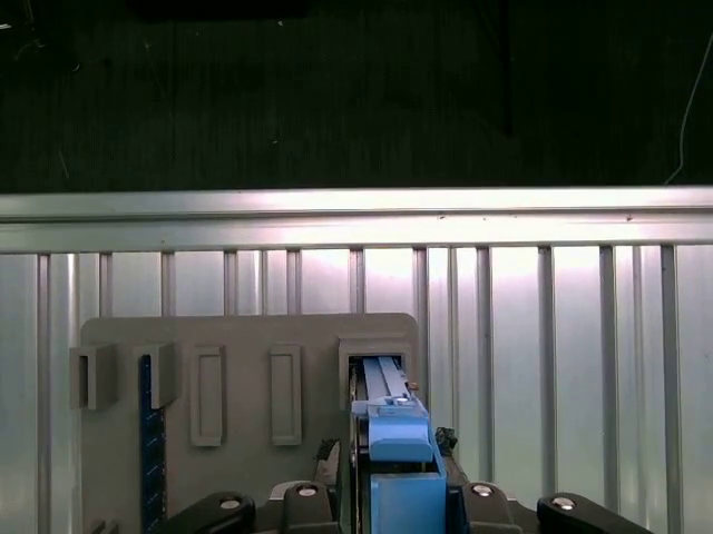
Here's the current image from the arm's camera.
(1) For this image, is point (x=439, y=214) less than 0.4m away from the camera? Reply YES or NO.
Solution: YES
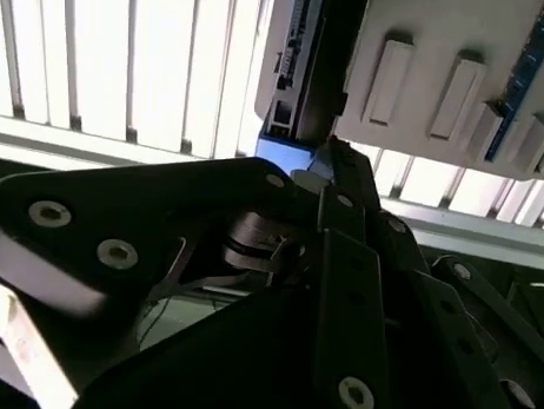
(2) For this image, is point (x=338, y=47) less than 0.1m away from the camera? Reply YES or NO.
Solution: NO
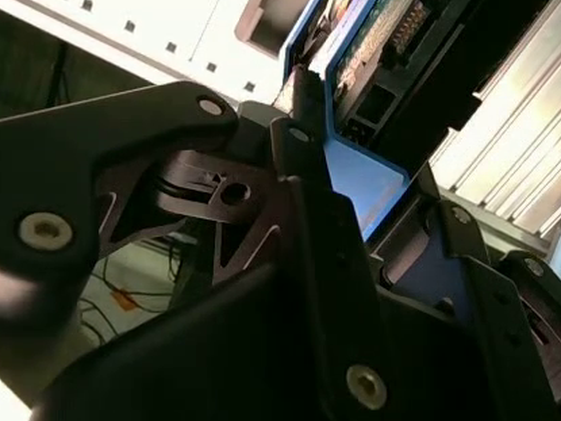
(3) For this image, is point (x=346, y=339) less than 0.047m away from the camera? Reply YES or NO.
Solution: NO
